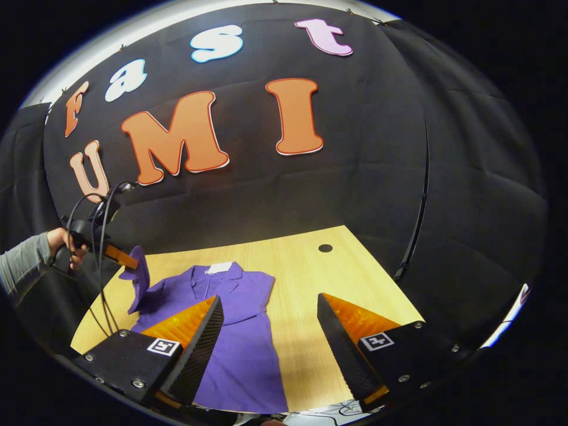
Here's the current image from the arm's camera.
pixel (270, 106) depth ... 50.0 cm
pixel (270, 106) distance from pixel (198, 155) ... 29.2 cm
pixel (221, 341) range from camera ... 33.1 cm
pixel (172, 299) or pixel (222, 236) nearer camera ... pixel (172, 299)
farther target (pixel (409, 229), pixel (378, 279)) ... pixel (409, 229)
